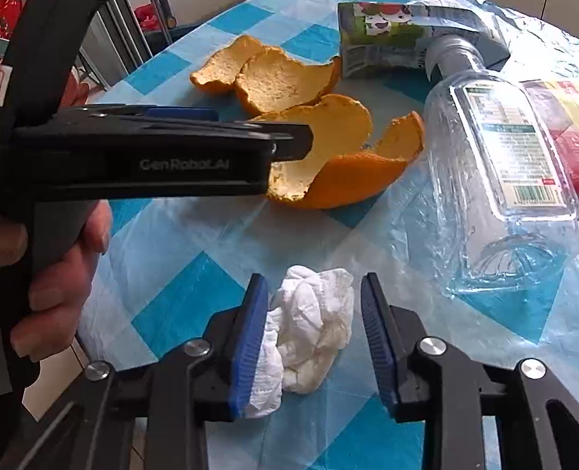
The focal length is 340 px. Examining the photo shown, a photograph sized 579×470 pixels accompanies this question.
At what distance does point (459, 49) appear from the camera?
165 millimetres

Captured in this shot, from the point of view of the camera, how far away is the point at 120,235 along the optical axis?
0.616ft

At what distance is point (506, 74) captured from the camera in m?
0.209

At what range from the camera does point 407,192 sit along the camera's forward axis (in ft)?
0.566

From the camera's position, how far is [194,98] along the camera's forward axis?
246mm

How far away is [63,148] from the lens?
0.230ft

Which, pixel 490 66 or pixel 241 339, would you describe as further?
pixel 490 66

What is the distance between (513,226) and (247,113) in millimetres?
187

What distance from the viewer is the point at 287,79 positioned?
0.230 m

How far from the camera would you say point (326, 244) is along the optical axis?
16.5cm

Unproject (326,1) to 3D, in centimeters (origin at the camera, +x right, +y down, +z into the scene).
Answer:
(3.6, -25.6, 30.4)

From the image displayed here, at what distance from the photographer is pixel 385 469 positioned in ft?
0.353

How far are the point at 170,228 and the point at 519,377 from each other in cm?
17.8

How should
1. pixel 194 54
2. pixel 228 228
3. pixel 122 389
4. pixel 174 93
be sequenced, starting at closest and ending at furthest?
pixel 122 389 → pixel 228 228 → pixel 174 93 → pixel 194 54

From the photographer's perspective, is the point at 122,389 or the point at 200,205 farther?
the point at 200,205

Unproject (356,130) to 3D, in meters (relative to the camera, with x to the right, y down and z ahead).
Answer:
(0.036, -0.056, 0.173)

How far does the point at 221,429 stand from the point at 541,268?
0.529 feet

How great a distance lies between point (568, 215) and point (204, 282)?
163 millimetres

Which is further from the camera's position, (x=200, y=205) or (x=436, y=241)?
(x=200, y=205)

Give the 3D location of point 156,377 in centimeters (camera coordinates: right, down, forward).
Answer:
(-3.2, 3.4, 7.0)

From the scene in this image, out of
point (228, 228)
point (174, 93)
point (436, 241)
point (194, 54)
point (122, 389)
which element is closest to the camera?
point (122, 389)

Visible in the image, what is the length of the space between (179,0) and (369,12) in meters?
1.177

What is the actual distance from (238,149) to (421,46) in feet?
0.550
